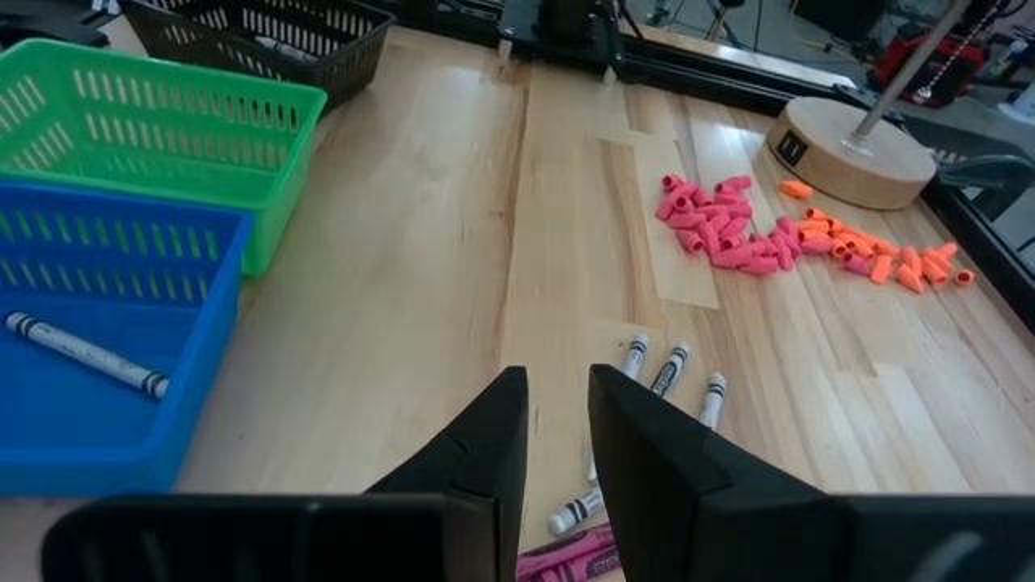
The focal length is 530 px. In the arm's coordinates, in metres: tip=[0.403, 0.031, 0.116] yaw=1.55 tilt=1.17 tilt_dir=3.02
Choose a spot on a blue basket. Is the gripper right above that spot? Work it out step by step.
Blue basket: at (120, 264)
Where the gripper would land: (472, 577)
Error right in the image ≈ -0.165 m
Error up in the image ≈ 0.106 m
Image right, in the arm's axes = (cos(yaw), sin(yaw)) = (cos(1.55), sin(1.55)) = (0.021, 1.000)
Image up, in the arm's axes = (-sin(yaw), cos(yaw)) = (-1.000, 0.021)
Move = error right × image right + error up × image up = -0.165 × (0.021, 1.000) + 0.106 × (-1.000, 0.021) = (-0.109, -0.163) m
Goal = tip + move = (0.403, 0.031) + (-0.109, -0.163) = (0.294, -0.132) m
Length of the move = √((-0.109)² + (-0.163)²) = 0.196 m
Lined up (within 0.02 m)? 0.196 ≥ 0.02, so no
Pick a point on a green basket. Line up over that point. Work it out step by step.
Green basket: at (126, 123)
Where the gripper would land: (472, 577)
Error right in the image ≈ -0.217 m
Error up in the image ≈ 0.217 m
Image right, in the arm's axes = (cos(yaw), sin(yaw)) = (cos(1.55), sin(1.55)) = (0.021, 1.000)
Image up, in the arm's axes = (-sin(yaw), cos(yaw)) = (-1.000, 0.021)
Move = error right × image right + error up × image up = -0.217 × (0.021, 1.000) + 0.217 × (-1.000, 0.021) = (-0.222, -0.212) m
Goal = tip + move = (0.403, 0.031) + (-0.222, -0.212) = (0.181, -0.181) m
Length of the move = √((-0.222)² + (-0.212)²) = 0.307 m
Lined up to begin with (within 0.02 m)? 0.307 ≥ 0.02, so no
